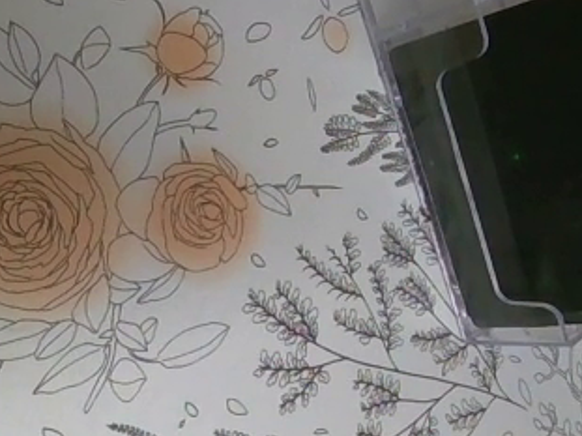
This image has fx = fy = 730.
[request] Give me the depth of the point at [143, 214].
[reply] 0.164 m
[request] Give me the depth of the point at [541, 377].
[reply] 0.258 m
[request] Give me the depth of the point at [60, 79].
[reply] 0.153 m
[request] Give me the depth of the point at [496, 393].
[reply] 0.243 m
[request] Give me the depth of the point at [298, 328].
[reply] 0.192 m
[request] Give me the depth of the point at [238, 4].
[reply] 0.183 m
